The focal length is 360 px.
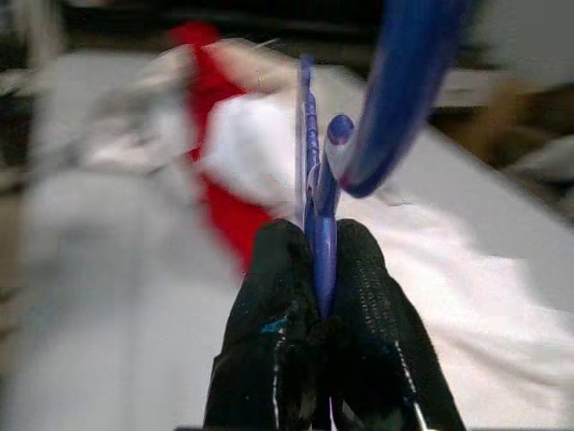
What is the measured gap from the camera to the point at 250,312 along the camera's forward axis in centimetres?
6.3

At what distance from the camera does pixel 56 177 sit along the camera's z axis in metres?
0.436

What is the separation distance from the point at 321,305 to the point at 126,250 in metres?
0.343

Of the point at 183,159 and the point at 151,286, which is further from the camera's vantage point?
the point at 183,159

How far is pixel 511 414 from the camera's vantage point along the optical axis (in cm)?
30.5

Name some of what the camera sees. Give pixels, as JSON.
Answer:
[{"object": "blue hanger", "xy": [404, 82]}]

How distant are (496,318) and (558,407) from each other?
90mm

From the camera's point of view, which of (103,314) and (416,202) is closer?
(103,314)

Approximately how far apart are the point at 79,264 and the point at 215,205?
0.146 m

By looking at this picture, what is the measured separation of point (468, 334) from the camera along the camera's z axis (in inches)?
14.25

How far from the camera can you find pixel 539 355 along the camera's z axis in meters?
0.359

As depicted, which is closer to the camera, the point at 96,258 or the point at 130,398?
the point at 130,398

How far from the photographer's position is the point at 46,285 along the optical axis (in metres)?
0.316

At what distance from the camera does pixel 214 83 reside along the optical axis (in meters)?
0.459

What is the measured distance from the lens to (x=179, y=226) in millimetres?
408

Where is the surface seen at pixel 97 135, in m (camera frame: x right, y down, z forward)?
(-0.244, -0.098, 0.471)

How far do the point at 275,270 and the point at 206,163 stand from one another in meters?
0.322

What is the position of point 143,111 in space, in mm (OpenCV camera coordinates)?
(-194, -135, 496)
